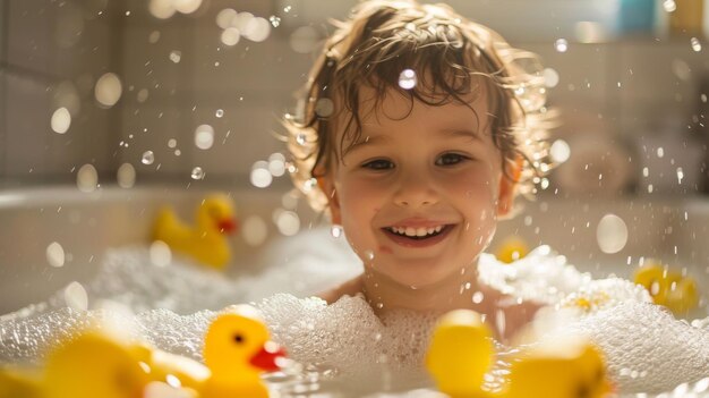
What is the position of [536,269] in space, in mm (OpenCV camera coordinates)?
(348, 134, 1656)

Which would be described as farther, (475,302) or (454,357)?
(475,302)

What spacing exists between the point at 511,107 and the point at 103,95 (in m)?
1.34

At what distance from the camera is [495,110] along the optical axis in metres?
1.29

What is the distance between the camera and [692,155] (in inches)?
93.0

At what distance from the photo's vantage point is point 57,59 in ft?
6.68

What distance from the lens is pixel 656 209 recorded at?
219 centimetres

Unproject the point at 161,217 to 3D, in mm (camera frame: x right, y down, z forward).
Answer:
(-456, 43, 2043)

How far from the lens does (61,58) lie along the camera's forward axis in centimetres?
206

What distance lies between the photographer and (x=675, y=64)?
2484 mm

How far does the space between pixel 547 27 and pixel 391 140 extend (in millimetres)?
1362

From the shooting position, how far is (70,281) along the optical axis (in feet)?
5.51

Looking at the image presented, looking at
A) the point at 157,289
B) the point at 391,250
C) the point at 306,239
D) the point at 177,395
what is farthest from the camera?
the point at 306,239

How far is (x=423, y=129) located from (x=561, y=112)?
1333 millimetres

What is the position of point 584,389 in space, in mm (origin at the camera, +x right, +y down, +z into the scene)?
(188, 155, 705)

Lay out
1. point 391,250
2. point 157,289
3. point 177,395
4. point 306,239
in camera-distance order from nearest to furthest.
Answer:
point 177,395
point 391,250
point 157,289
point 306,239

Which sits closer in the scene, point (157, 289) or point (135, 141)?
point (157, 289)

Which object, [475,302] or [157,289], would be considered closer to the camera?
[475,302]

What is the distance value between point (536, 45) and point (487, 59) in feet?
3.92

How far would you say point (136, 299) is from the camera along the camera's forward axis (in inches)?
69.7

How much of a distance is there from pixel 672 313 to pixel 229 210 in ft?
3.57

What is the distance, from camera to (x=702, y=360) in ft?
3.57

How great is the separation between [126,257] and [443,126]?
100 cm
